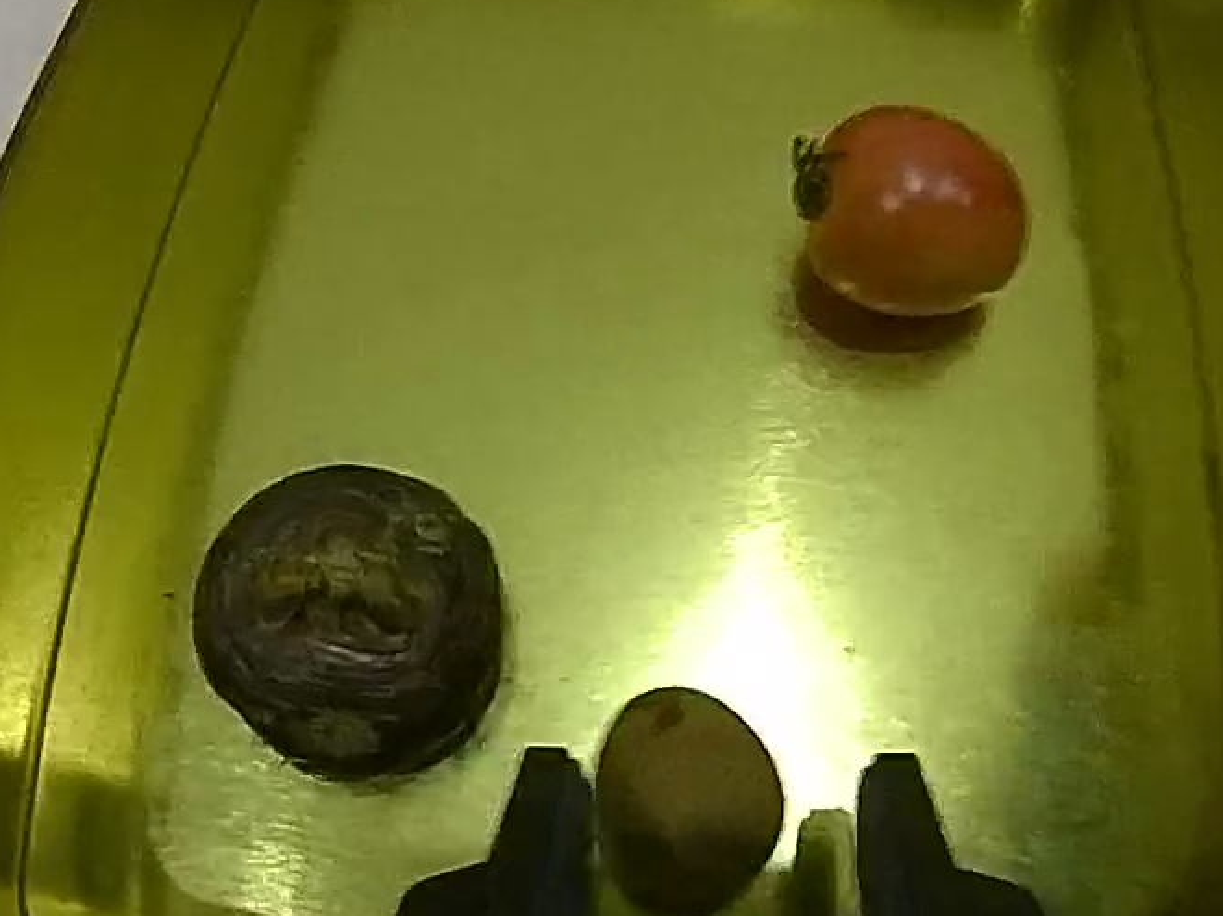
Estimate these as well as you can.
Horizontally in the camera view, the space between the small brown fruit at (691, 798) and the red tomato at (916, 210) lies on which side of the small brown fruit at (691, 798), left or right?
right

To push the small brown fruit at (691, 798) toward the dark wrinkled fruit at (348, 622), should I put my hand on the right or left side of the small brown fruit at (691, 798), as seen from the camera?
right

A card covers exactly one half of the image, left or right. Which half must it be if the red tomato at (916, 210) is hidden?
right

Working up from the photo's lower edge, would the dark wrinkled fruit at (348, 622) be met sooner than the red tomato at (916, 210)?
yes

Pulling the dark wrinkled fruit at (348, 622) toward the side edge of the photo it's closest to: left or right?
left

